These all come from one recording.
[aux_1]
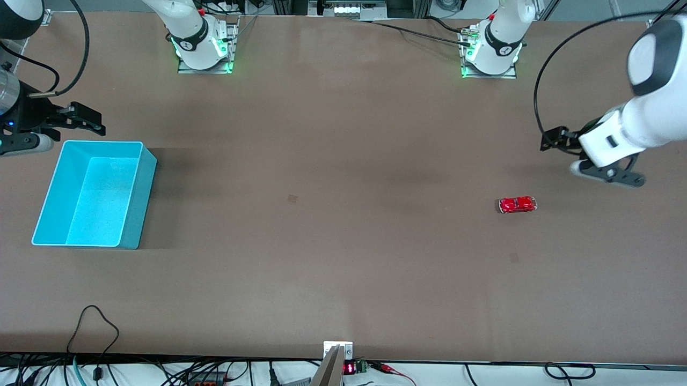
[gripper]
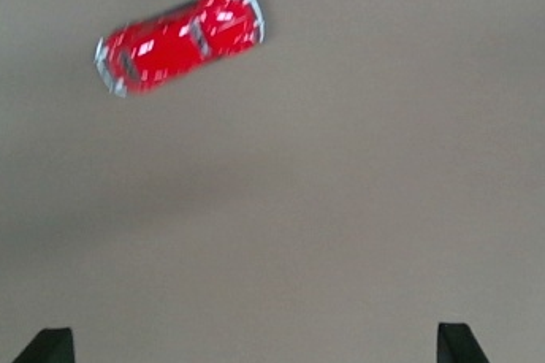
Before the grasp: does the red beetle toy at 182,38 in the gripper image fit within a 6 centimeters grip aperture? yes
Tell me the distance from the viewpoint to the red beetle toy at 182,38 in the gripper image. 41.6 centimeters.
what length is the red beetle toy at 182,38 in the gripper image around 12.2 centimeters
